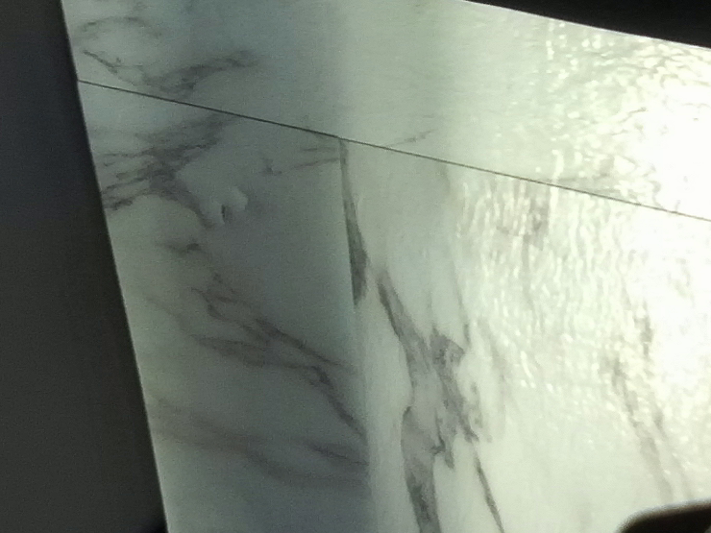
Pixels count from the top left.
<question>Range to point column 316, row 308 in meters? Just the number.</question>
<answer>0.487</answer>
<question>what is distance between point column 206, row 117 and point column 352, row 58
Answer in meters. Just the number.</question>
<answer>0.094</answer>
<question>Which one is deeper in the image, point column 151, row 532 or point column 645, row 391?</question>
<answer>point column 151, row 532</answer>
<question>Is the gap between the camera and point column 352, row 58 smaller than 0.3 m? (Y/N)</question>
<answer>N.</answer>
